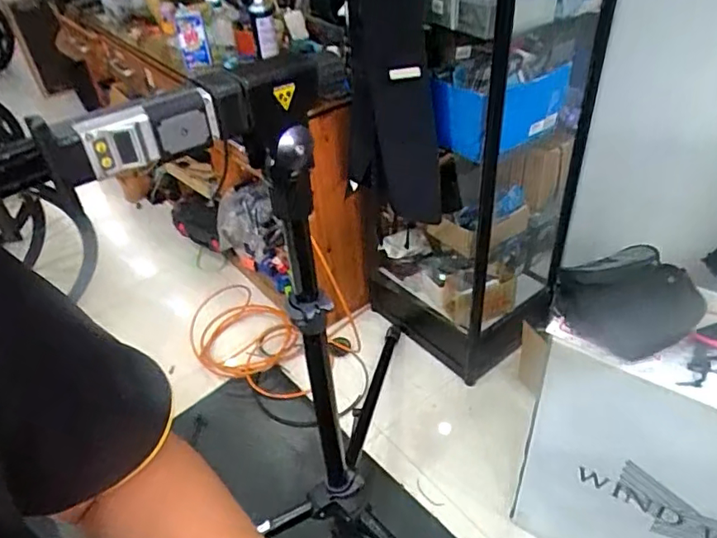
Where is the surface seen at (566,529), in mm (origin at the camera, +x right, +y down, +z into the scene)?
(493, 618, 1297)

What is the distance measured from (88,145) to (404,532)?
131.3 cm

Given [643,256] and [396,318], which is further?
[396,318]

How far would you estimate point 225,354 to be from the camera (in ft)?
6.44

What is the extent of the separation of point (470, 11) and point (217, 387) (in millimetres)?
1404

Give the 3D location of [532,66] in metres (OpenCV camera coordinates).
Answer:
(0.410, -0.477, 1.314)

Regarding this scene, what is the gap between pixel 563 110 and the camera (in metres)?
1.50

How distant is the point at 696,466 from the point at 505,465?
0.68 m

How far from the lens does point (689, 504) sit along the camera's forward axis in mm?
1045

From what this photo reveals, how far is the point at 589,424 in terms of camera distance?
1080 mm

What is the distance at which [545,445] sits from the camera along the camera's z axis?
1.20 metres

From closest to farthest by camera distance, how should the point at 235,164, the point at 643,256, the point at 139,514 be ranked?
1. the point at 139,514
2. the point at 643,256
3. the point at 235,164

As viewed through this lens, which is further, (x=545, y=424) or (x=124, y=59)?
(x=124, y=59)

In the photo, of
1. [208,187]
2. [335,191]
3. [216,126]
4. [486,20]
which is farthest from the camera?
[208,187]

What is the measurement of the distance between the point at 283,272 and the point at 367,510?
3.454ft

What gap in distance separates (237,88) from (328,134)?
99.6 cm

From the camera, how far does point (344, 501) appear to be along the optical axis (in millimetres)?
1241

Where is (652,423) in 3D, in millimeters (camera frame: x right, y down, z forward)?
(526, 277, 984)

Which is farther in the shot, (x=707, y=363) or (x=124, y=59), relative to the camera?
(x=124, y=59)

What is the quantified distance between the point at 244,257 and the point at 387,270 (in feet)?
2.16

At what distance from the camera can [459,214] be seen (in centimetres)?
153.0

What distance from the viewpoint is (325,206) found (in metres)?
1.76

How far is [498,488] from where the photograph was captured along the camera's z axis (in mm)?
1546
